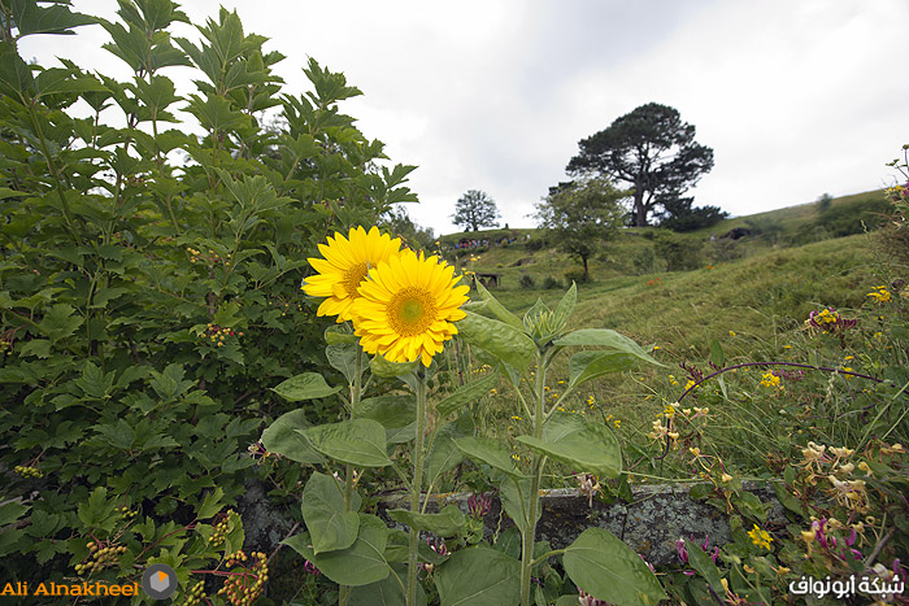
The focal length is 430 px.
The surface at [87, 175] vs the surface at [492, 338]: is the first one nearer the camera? no
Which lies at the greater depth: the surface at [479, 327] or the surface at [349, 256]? I'd go with the surface at [349, 256].
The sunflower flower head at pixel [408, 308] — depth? Depth: 635 millimeters.
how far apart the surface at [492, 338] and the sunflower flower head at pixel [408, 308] ~138 millimeters
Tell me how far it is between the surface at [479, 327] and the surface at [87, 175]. Around 890 millimeters, point to point.
